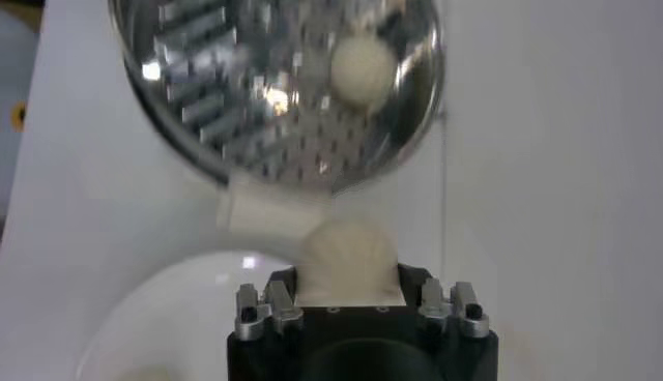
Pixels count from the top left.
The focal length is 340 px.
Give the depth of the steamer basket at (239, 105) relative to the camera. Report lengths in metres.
0.329 metres or so.
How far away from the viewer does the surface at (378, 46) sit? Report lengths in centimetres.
Approximately 34.3 centimetres.
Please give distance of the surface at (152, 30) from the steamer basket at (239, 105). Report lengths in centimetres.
They're about 9.7 centimetres apart.
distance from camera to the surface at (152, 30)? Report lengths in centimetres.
Somewhere near 30.3 centimetres.
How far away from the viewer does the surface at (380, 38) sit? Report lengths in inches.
Its depth is about 14.2 inches.
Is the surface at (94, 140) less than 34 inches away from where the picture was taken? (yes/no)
yes
